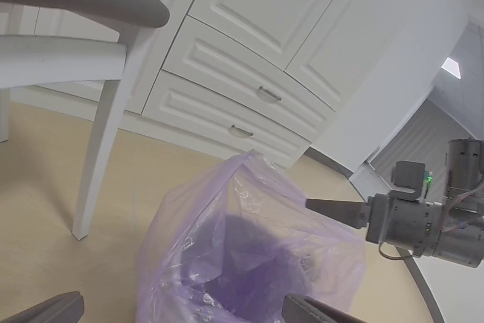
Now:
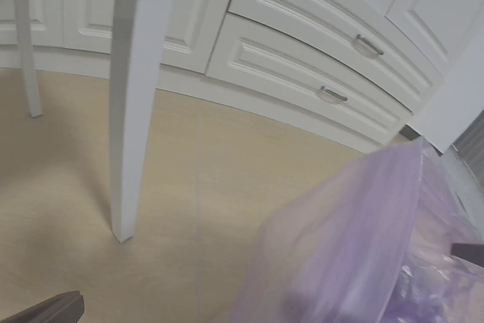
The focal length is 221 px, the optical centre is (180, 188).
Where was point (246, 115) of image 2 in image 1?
[172, 148]
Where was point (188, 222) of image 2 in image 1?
[126, 226]
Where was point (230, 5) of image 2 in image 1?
[163, 64]
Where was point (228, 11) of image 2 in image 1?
[162, 69]
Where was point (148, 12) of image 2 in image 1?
[115, 105]
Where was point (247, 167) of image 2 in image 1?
[171, 187]
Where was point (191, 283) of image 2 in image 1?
[131, 268]
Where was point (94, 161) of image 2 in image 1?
[54, 180]
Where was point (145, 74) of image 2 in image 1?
[109, 131]
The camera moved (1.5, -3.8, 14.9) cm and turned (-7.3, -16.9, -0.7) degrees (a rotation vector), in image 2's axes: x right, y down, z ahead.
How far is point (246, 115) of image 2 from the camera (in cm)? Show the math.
In image 1: (172, 148)
Lens distortion: small
Without the rotation = (172, 148) rotated by (7.3, 16.9, 0.7) degrees = (240, 116)
Parallax in x = 240 − 246 = -6 px, too small to triangulate
Estimated depth ≈ 65.8 cm
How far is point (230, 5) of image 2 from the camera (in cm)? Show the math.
In image 1: (163, 64)
Lens distortion: too large to triangulate
Estimated depth ≈ 41.5 cm
